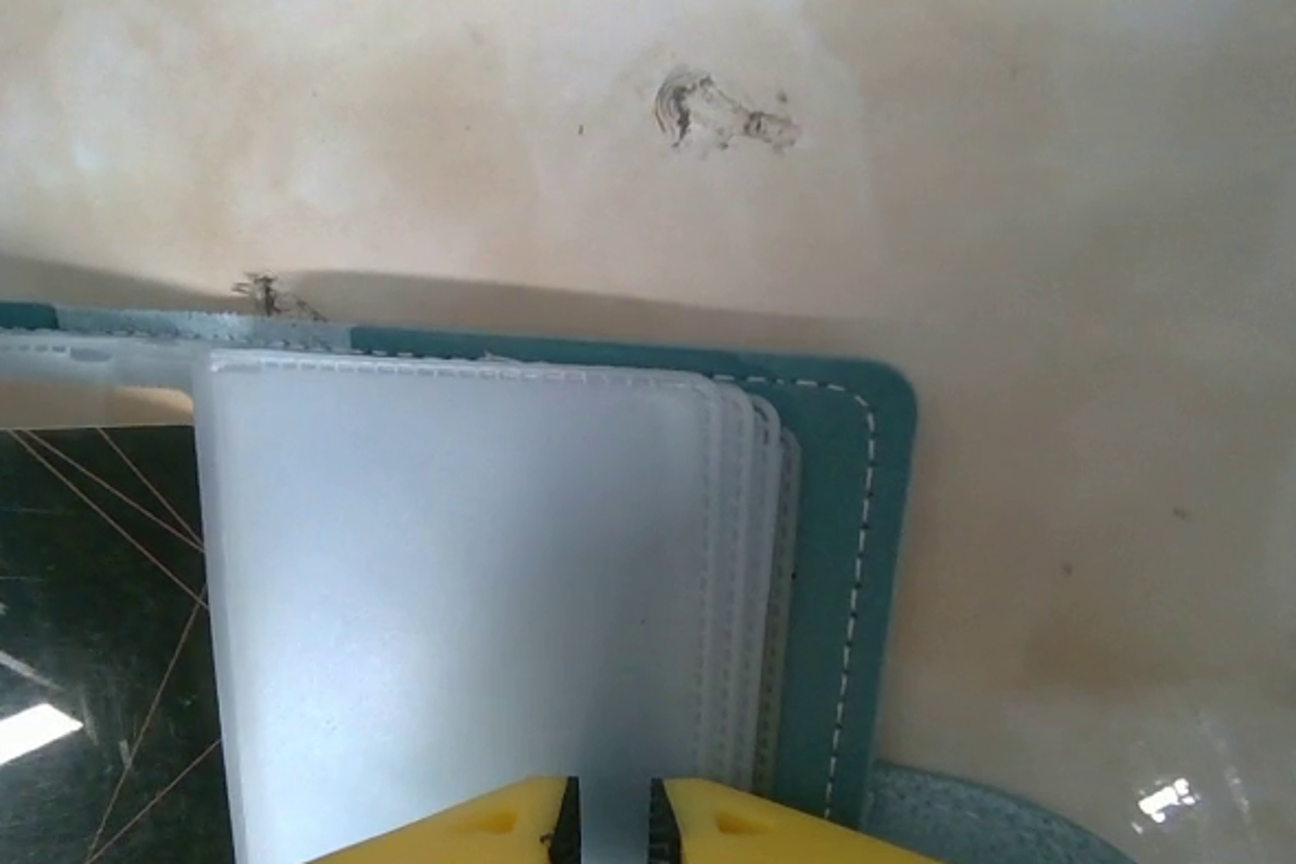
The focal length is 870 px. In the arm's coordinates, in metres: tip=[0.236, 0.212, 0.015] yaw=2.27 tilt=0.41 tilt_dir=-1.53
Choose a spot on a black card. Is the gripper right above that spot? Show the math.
Black card: pixel (44, 637)
Where the gripper would land: (624, 812)
Offset right in the image ≈ -0.063 m
Offset up in the image ≈ 0.019 m
Image right, in the arm's axes = (cos(yaw), sin(yaw)) = (cos(2.27), sin(2.27)) = (-0.644, 0.765)
Image up, in the arm's axes = (-sin(yaw), cos(yaw)) = (-0.765, -0.644)
Move = offset right × image right + offset up × image up = -0.063 × (-0.644, 0.765) + 0.019 × (-0.765, -0.644) = (0.026, -0.060) m
Goal = tip + move = (0.236, 0.212) + (0.026, -0.060) = (0.262, 0.152) m
Distance to move = √(0.026² + (-0.060)²) = 0.065 m
Lined up (within 0.02 m)? 0.065 ≥ 0.02, so no
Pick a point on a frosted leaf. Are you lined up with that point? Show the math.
Frosted leaf: pixel (459, 595)
Where the gripper would land: (624, 812)
Offset right in the image ≈ -0.018 m
Offset up in the image ≈ 0.024 m
Image right, in the arm's axes = (cos(yaw), sin(yaw)) = (cos(2.27), sin(2.27)) = (-0.644, 0.765)
Image up, in the arm's axes = (-sin(yaw), cos(yaw)) = (-0.765, -0.644)
Move = offset right × image right + offset up × image up = -0.018 × (-0.644, 0.765) + 0.024 × (-0.765, -0.644) = (-0.007, -0.029) m
Goal = tip + move = (0.236, 0.212) + (-0.007, -0.029) = (0.229, 0.183) m
Distance to move = √((-0.007)² + (-0.029)²) = 0.030 m
Lined up (within 0.02 m)? 0.030 ≥ 0.02, so no
